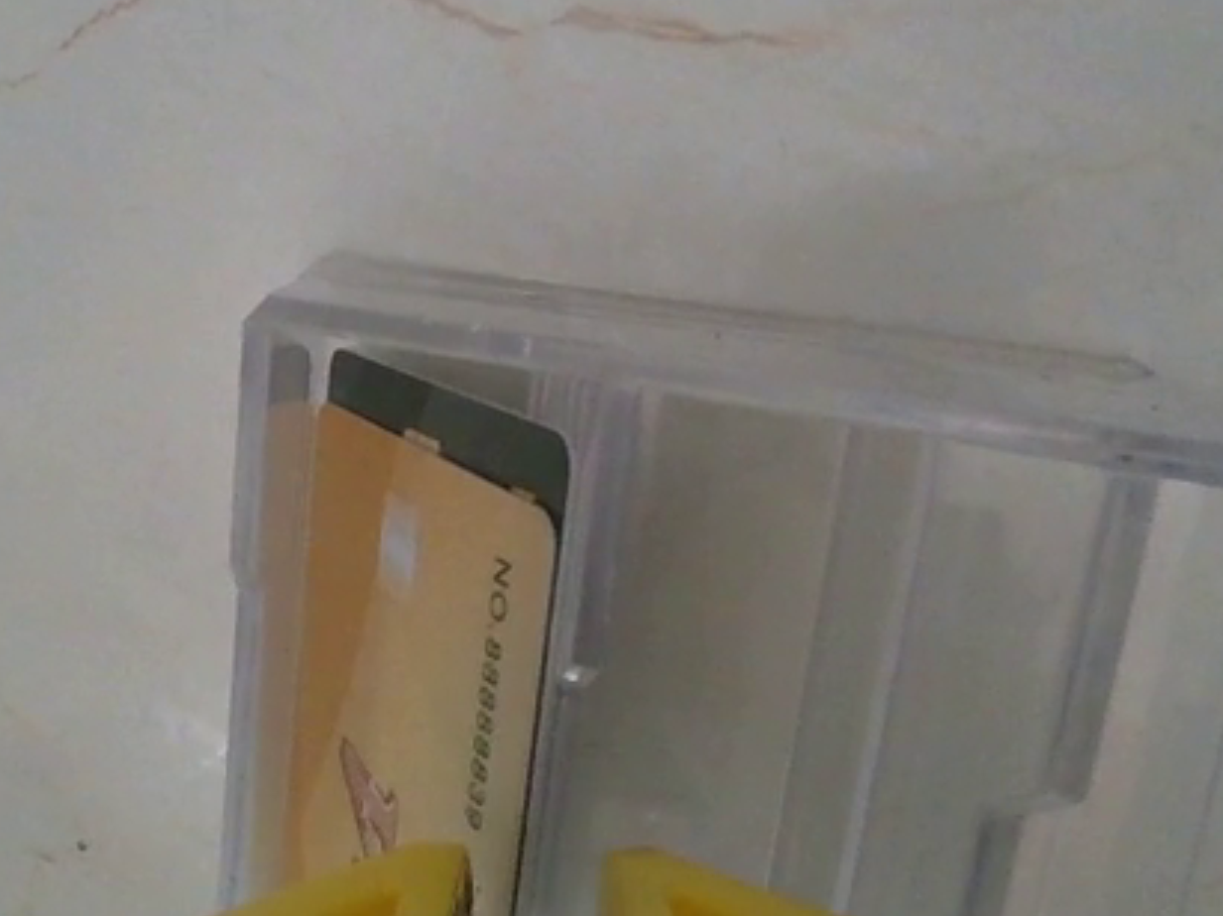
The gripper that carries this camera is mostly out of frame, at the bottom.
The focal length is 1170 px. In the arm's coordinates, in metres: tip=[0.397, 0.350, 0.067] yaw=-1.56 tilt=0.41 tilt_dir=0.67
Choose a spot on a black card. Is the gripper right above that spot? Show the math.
Black card: pixel (450, 429)
Going straight down, the gripper lands at: (638, 705)
Gap right in the picture ≈ -0.017 m
Gap up in the picture ≈ 0.035 m
Picture right, in the arm's axes = (cos(yaw), sin(yaw)) = (cos(-1.56), sin(-1.56)) = (0.011, -1.000)
Picture up, in the arm's axes = (-sin(yaw), cos(yaw)) = (1.000, 0.011)
Move = gap right × picture right + gap up × picture up = -0.017 × (0.011, -1.000) + 0.035 × (1.000, 0.011) = (0.035, 0.017) m
Target = tip + move = (0.397, 0.350) + (0.035, 0.017) = (0.432, 0.367) m
Distance to move = √(0.035² + 0.017²) = 0.039 m
Lined up (within 0.02 m)? 0.039 ≥ 0.02, so no
